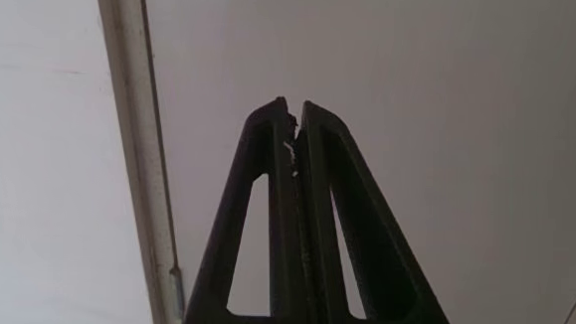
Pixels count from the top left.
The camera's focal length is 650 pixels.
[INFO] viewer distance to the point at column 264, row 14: 60.0 centimeters
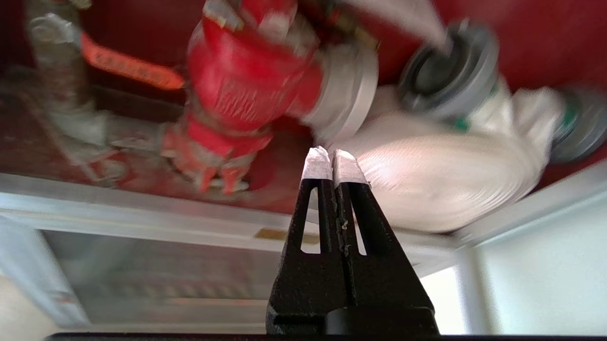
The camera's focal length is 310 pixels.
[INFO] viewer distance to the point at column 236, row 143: 31.2 centimeters
